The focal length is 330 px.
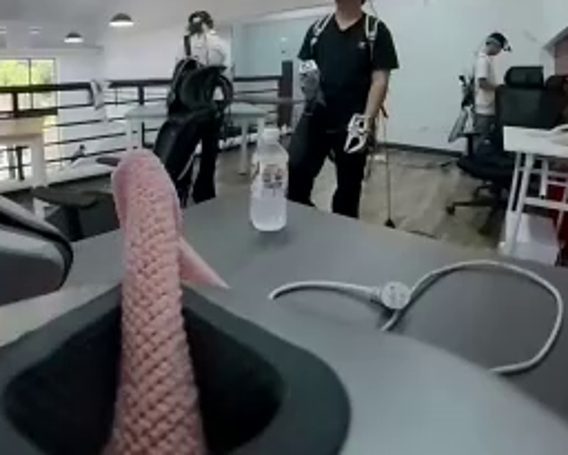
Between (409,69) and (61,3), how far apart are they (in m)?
5.577

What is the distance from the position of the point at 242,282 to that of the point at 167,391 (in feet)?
1.499

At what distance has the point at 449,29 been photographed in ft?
13.358

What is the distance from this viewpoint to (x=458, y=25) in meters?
3.980

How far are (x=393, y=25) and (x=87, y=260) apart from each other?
524.1cm

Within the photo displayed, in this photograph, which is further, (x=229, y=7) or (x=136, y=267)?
(x=229, y=7)

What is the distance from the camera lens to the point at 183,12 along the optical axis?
180.43 inches

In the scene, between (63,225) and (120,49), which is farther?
(120,49)

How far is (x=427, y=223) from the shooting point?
2873 millimetres

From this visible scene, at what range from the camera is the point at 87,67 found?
4.298 metres

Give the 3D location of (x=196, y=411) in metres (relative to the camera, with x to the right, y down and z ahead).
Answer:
(-0.019, 0.047, 0.084)

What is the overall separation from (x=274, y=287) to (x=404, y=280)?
20.7cm

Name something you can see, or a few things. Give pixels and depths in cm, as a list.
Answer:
- cloth (149, 393): 7.8 cm

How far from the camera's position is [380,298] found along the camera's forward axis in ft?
1.632

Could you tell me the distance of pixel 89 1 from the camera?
3.884 m

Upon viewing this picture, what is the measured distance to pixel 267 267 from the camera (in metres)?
0.581

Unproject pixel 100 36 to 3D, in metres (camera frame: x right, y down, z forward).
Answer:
(-2.864, -3.050, 4.226)

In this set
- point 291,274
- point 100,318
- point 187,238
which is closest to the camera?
point 100,318
